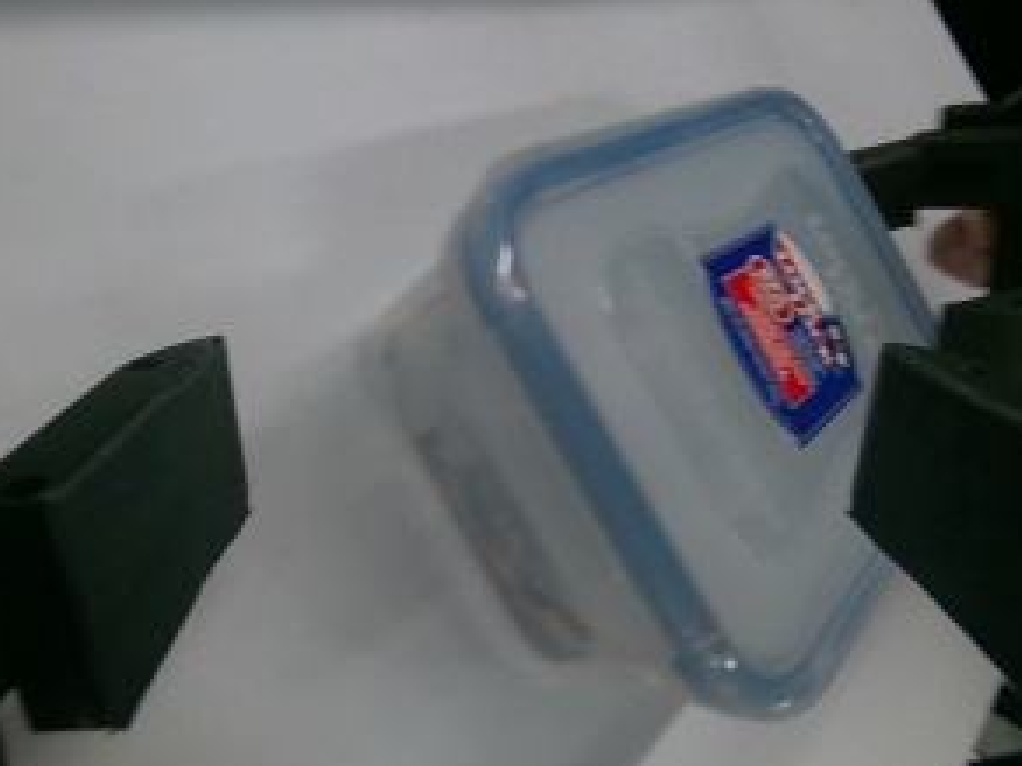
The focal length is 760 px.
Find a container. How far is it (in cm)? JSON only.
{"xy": [656, 309], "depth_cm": 11.6}
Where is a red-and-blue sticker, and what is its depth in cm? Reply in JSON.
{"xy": [775, 309], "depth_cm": 13.5}
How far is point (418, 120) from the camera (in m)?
0.172
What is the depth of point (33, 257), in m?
0.115
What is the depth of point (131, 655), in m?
0.072
